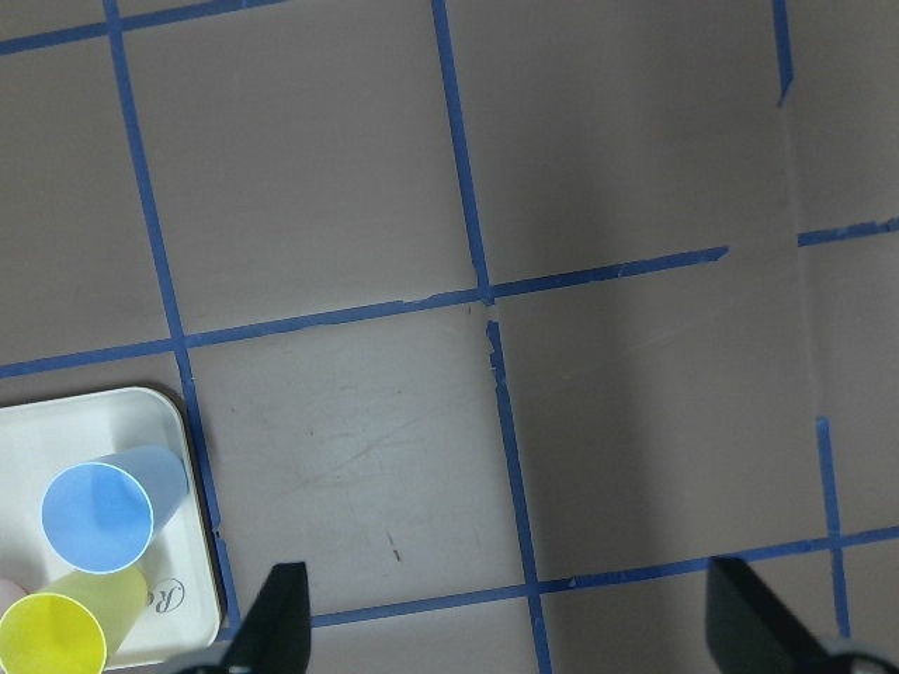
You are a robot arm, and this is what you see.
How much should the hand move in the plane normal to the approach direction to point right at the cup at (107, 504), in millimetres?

260 millimetres to the left / 93 millimetres down.

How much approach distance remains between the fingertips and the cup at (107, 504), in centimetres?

29.7 centimetres.

